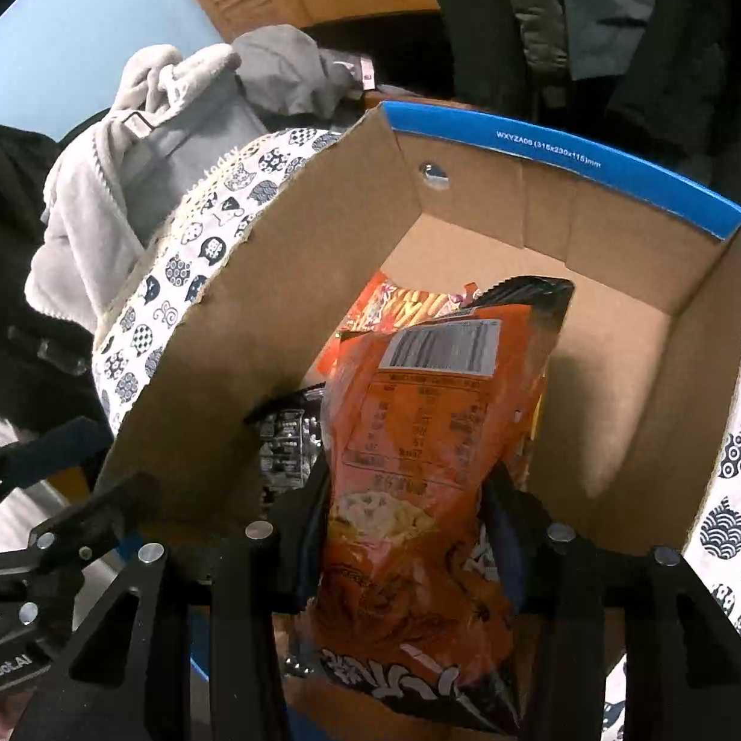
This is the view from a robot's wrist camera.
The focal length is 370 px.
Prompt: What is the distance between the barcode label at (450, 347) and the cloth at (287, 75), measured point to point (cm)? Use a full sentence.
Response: A straight line from the barcode label at (450, 347) to the cloth at (287, 75) would be 68.9 cm long.

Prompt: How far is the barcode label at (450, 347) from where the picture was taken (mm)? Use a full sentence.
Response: The barcode label at (450, 347) has a depth from the camera of 105 mm.

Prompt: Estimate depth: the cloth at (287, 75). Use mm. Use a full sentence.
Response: The range from the camera to the cloth at (287, 75) is 490 mm.

